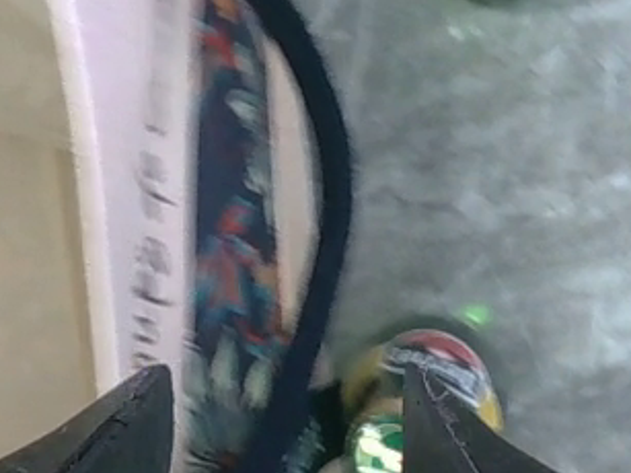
straight-line distance the surface at (541, 204) to the surface at (338, 212)	0.152 meters
depth reading for the surface at (29, 44)	0.309 meters
closest to lens, the surface at (338, 212) or the surface at (370, 151)	the surface at (338, 212)
the surface at (541, 204) or the surface at (383, 455) nearer camera	the surface at (383, 455)
distance from the surface at (29, 44) to the surface at (383, 455)	0.204 meters
